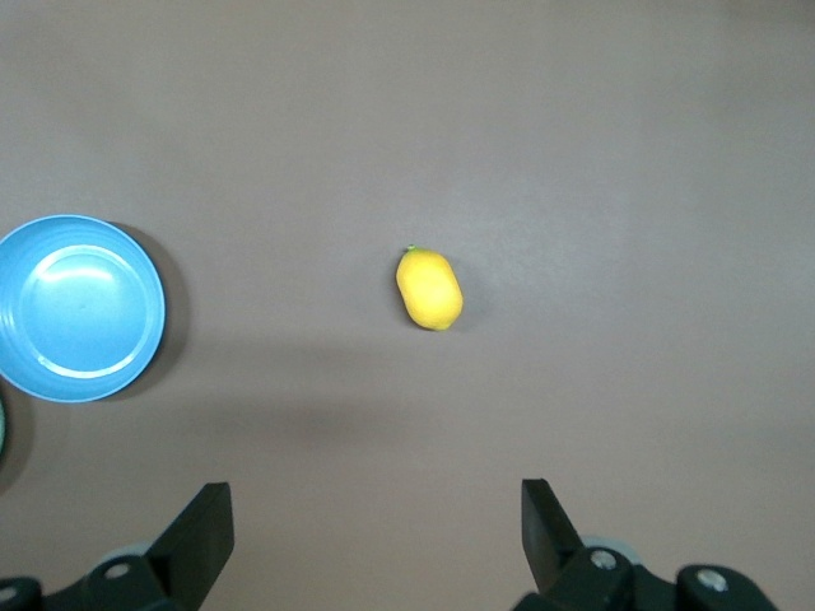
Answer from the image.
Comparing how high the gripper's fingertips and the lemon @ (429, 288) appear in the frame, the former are lower.
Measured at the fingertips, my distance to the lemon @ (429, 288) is 34.1 cm.
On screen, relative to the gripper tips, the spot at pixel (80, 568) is lower.
